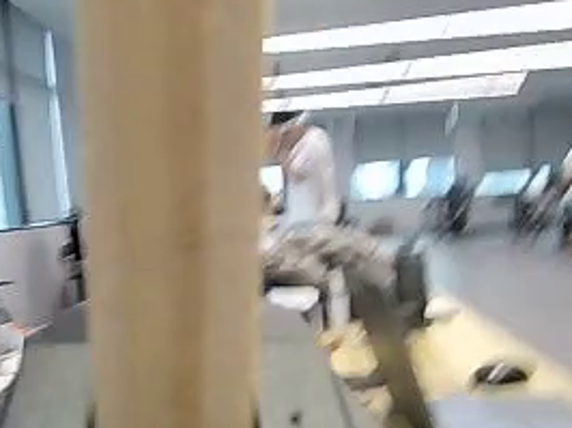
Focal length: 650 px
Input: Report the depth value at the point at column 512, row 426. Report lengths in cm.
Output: About 86.9 centimetres.
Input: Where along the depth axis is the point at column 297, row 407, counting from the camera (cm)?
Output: About 6.9 centimetres.
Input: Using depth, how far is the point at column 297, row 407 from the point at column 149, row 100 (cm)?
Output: About 3.7 centimetres.
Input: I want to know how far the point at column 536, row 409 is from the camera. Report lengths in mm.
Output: About 933 millimetres.
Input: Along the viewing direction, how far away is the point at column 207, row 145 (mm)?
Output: About 50 millimetres.
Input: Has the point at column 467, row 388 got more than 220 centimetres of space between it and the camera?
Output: No.
